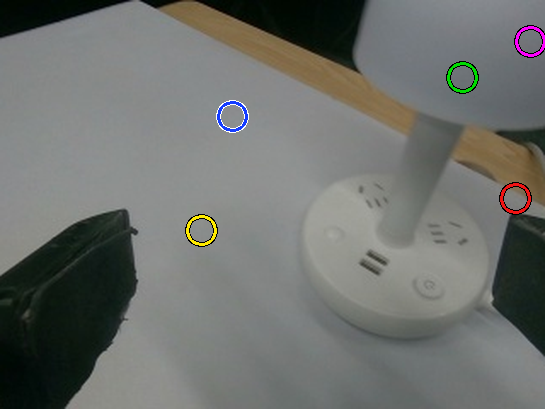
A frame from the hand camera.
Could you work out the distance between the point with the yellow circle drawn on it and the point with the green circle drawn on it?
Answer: Best guess: 200 millimetres.
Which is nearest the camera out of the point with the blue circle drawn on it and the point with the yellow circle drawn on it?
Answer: The point with the yellow circle drawn on it sits closer.
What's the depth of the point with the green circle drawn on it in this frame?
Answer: Roughly 121 millimetres.
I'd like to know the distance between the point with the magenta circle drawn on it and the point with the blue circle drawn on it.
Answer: About 288 millimetres.
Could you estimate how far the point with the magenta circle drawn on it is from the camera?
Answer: Roughly 112 millimetres.
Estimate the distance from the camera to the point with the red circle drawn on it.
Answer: I'd say 299 millimetres.
